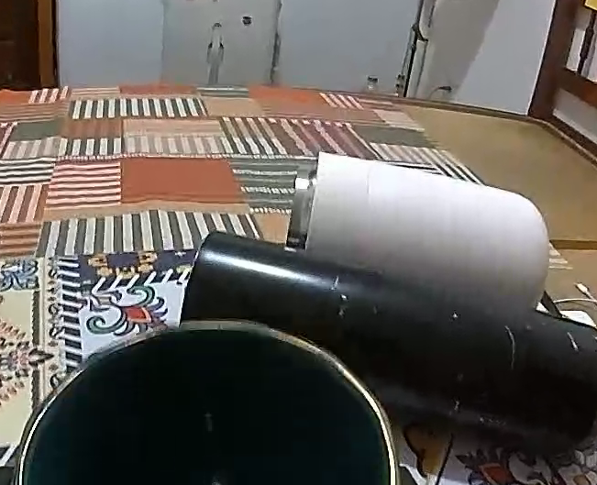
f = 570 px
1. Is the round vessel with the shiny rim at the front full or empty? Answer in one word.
Empty
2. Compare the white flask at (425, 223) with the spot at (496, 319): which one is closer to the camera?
The spot at (496, 319).
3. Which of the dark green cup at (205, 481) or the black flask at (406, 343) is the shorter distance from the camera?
The dark green cup.
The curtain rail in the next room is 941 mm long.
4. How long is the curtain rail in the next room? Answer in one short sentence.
The curtain rail in the next room is 941 mm long.
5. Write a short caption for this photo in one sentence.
Black and white cylindrical containers and a dark round vessel with a shiny rim are on a patterned cloth.
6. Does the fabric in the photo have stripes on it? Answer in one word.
Yes
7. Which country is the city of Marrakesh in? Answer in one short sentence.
Marrakesh is in Morocco.
